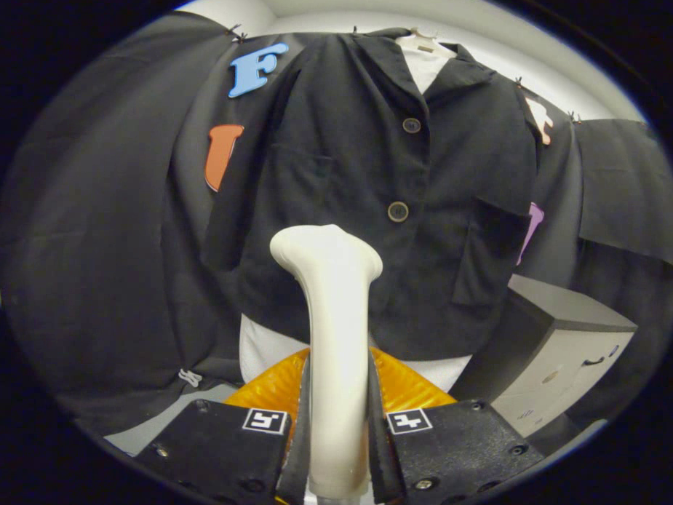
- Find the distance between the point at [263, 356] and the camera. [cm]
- About 26.4 cm.
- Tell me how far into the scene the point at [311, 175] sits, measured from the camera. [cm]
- The point at [311, 175] sits about 23.7 cm away.
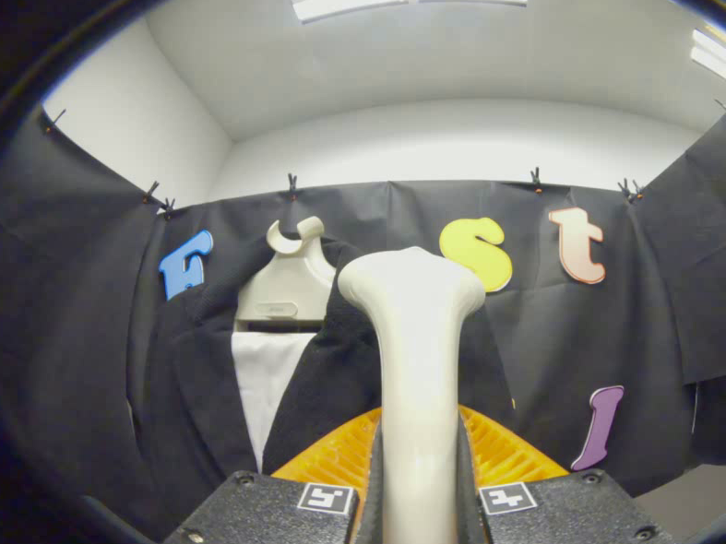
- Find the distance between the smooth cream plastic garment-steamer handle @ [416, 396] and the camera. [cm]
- About 10.6 cm.
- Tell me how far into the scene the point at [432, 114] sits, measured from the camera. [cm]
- The point at [432, 114] sits about 129.1 cm away.
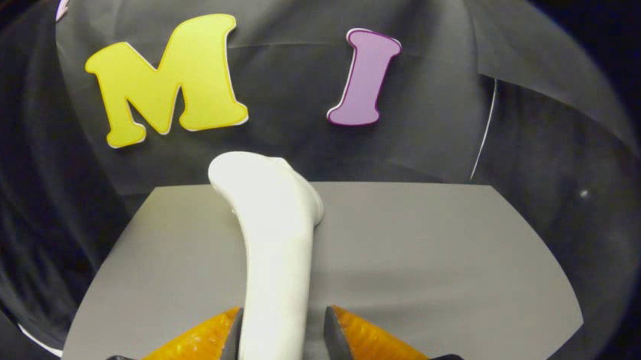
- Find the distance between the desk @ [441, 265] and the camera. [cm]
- About 17.7 cm.
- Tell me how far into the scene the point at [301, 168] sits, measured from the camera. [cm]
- The point at [301, 168] sits about 62.1 cm away.
